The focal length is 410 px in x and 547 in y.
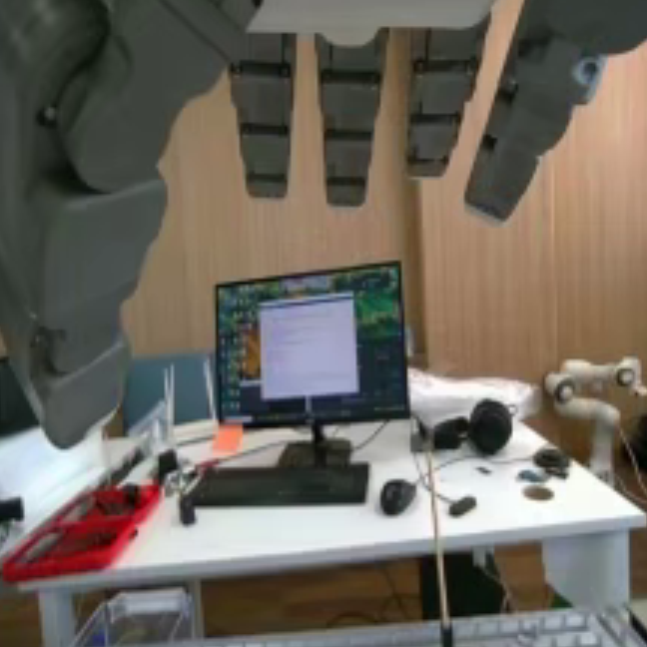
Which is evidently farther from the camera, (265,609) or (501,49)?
(501,49)

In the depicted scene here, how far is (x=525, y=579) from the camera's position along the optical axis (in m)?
1.870

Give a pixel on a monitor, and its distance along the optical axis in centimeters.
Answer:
[313,348], 112.3 centimeters

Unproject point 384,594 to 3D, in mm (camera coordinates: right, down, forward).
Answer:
(289, 960, 1914)

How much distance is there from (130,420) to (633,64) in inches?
140.66

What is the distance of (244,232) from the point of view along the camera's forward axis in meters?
2.752

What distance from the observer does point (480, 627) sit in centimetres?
46.0

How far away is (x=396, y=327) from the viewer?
1.085 meters

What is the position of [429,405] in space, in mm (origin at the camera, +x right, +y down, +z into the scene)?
(293, 171, 1125)

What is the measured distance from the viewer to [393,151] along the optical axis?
2.733 metres

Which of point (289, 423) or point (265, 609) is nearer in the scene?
point (289, 423)

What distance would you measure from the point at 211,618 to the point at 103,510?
1215 mm

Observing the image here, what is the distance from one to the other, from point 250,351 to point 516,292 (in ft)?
6.346

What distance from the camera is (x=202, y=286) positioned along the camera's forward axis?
9.063 ft

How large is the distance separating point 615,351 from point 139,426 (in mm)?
2763

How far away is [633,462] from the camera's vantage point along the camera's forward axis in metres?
2.552

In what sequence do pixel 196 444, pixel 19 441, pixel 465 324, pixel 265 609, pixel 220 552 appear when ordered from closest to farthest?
pixel 220 552
pixel 19 441
pixel 196 444
pixel 265 609
pixel 465 324

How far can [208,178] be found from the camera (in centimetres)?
275.0
